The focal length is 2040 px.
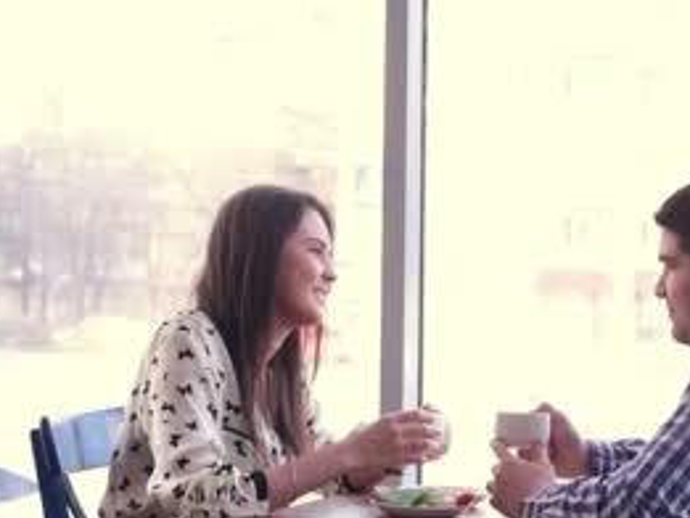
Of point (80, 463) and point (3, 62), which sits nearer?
point (80, 463)

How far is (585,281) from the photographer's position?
4240 millimetres

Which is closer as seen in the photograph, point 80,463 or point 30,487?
point 80,463

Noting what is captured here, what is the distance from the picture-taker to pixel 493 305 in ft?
14.1

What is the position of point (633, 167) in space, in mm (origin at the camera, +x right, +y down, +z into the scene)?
(597, -189, 4216)

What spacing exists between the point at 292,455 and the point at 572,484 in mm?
663

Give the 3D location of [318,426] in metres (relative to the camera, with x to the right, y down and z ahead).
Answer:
(-0.05, 0.29, 3.52)

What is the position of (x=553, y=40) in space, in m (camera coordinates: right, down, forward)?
(0.44, -0.46, 4.26)

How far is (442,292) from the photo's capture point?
4345 mm

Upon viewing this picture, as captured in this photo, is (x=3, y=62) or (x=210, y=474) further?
(x=3, y=62)

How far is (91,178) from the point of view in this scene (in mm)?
4615

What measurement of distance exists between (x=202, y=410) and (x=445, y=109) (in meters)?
1.48

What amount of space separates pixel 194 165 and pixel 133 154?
15 cm

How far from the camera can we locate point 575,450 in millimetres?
3285

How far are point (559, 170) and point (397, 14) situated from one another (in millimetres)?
470

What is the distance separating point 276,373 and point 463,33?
1212mm

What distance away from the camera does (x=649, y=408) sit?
4202 millimetres

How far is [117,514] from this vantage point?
3.10 metres

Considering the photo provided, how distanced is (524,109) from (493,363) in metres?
0.54

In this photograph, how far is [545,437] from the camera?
10.1 ft

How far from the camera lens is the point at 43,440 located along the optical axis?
10.6 ft
